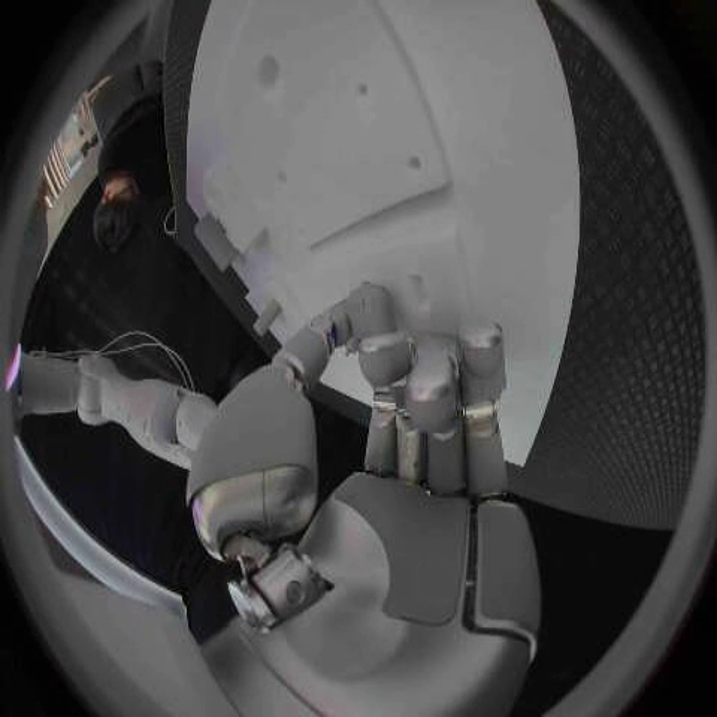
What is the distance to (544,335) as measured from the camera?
0.081m

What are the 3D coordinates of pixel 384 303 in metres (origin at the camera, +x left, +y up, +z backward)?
(-0.013, 0.025, -0.111)

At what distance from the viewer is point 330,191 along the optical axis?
93 millimetres

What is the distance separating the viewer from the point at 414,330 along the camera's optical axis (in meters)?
0.131

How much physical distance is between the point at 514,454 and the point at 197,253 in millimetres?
635

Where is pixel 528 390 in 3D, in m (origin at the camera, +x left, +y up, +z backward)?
(-0.112, -0.016, -0.110)

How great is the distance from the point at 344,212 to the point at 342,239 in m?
0.024

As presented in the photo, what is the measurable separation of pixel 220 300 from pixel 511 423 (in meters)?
0.681

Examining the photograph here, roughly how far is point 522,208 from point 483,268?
3.0 cm

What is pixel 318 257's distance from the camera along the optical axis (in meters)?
0.146

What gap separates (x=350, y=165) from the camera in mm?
77

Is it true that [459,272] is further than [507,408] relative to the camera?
No

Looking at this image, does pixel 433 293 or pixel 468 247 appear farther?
pixel 433 293

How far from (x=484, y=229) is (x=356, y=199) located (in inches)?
2.39

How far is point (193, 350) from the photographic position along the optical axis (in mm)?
482

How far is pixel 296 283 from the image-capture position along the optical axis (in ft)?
0.622

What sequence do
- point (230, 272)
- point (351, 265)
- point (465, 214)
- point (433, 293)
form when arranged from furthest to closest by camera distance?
point (230, 272), point (351, 265), point (433, 293), point (465, 214)

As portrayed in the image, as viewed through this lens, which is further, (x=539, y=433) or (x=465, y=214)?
(x=539, y=433)

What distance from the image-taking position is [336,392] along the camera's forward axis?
0.401 m

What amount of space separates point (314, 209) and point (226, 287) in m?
0.399

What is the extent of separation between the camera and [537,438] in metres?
0.139

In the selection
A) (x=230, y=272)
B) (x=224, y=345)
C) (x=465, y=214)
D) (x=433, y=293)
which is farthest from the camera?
(x=224, y=345)

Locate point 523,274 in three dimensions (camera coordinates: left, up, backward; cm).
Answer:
(-7.2, 3.1, -7.1)
